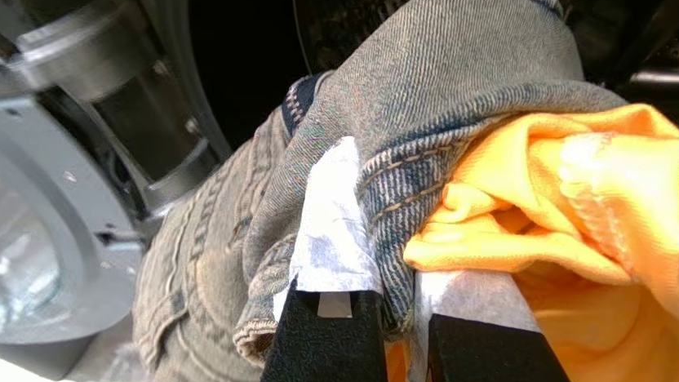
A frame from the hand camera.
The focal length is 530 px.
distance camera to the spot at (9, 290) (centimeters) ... 45.5
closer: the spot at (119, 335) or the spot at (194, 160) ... spot at (194, 160)
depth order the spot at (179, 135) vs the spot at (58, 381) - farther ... spot at (58, 381)
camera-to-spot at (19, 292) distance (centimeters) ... 45.9
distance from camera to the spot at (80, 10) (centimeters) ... 31.5
